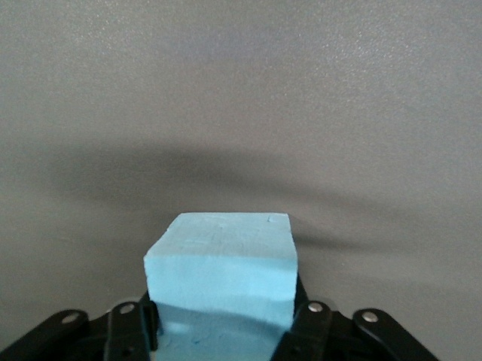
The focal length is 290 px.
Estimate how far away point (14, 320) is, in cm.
19.6
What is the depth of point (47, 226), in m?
0.18
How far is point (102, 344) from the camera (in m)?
0.10
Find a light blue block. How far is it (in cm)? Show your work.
Location: (221, 270)
Endpoints: (147, 286), (295, 286)
Apparent size = 295 - 147 = 148 px
Real size ≈ 6.2 cm
Distance = focal length · real size / apparent size = 290 · 6.2 / 148 = 12.1 cm
